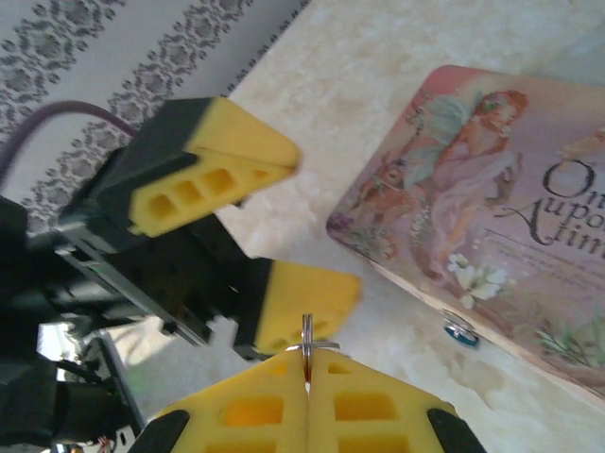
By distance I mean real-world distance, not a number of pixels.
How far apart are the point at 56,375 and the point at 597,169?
0.50 metres

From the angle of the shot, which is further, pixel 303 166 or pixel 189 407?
pixel 303 166

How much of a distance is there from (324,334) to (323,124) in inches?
12.97

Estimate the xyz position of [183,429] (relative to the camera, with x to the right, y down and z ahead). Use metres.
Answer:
(-0.019, 0.032, 0.058)

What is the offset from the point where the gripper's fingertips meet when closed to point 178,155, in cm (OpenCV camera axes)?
(-4.1, -6.0, 2.7)

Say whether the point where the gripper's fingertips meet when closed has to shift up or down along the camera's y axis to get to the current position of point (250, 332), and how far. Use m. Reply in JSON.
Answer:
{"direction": "down", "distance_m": 0.021}

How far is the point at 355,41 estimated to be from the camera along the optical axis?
50.8 cm

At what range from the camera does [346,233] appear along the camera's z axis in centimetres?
28.9

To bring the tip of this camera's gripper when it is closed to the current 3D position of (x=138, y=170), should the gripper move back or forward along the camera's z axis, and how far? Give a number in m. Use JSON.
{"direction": "forward", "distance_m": 0.029}

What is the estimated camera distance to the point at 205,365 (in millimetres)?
405

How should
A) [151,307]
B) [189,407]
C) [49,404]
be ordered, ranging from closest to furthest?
[189,407], [151,307], [49,404]

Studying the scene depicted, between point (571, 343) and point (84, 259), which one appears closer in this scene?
point (84, 259)

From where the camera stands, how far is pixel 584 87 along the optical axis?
0.25 meters

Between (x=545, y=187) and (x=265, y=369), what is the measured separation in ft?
0.76

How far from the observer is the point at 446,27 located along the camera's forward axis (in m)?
0.44

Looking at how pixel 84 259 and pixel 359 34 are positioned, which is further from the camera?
pixel 359 34

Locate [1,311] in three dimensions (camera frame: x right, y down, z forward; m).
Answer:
(-0.159, 0.043, 0.194)

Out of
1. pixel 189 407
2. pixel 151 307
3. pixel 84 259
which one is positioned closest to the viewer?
pixel 189 407

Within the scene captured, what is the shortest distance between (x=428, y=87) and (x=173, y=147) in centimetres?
25.5

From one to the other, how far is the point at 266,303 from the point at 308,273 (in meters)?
0.03

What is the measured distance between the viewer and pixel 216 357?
40.2 cm

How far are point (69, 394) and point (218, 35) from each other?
55.8cm

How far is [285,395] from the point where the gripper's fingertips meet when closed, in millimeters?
25

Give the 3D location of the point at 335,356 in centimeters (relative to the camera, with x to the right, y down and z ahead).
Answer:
(0.8, 2.9, 8.6)

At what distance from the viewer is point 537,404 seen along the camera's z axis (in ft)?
0.85

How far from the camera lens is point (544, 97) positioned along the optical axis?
258mm

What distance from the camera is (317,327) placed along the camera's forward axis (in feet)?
0.66
